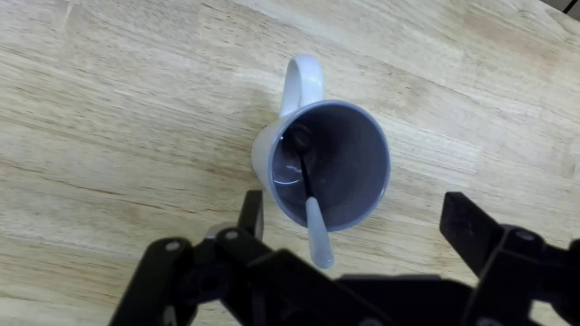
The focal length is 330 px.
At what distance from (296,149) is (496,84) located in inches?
10.33

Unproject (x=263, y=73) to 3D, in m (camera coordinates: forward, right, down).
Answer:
(0.323, -0.027, -0.089)

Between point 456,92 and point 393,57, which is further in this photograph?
point 456,92

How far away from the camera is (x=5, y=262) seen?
28.1cm

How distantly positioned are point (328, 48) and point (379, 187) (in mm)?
177

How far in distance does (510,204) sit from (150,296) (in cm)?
45.5

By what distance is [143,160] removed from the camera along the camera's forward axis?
302 mm

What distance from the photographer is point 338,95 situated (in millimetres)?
345

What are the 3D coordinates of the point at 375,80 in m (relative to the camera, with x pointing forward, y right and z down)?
(0.355, 0.090, -0.090)

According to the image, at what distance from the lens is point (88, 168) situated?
291 millimetres

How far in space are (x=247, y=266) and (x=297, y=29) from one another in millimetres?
285

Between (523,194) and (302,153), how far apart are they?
0.993 ft

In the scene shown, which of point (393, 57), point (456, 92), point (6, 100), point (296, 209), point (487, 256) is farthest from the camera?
point (456, 92)

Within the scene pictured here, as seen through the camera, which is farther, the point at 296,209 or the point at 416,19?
the point at 416,19

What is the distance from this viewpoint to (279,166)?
0.329 meters

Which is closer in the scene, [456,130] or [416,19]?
[416,19]

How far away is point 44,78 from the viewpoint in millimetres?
277

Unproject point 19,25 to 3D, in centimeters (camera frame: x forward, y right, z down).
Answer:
(26.9, -22.0, -11.3)

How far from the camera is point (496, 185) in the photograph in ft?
1.341

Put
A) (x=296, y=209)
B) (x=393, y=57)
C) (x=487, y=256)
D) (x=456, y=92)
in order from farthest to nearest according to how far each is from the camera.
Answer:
(x=456, y=92) → (x=393, y=57) → (x=296, y=209) → (x=487, y=256)

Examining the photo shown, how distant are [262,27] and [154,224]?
21.2cm

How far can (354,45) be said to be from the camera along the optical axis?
1.132 feet

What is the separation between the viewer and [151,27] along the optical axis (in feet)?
0.965
